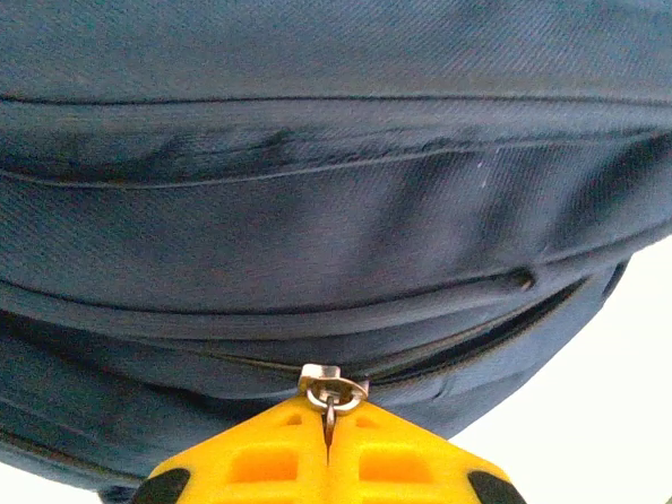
Query: i need the depth for pixel (194, 214)
Report lengths in m. Roughly is fine.
Result: 0.09 m
Query: i need the depth for pixel (93, 498)
Report lengths in m. Roughly is fine.
Result: 0.17 m
Query: i need the depth for pixel (608, 503)
Report lengths in m. Roughly is fine.
Result: 0.37 m
Query: i need the depth for pixel (250, 487)
Report lengths in m. Roughly is fine.
Result: 0.06 m
Query: i need the depth for pixel (518, 436)
Report lengths in m. Roughly is fine.
Result: 0.31 m
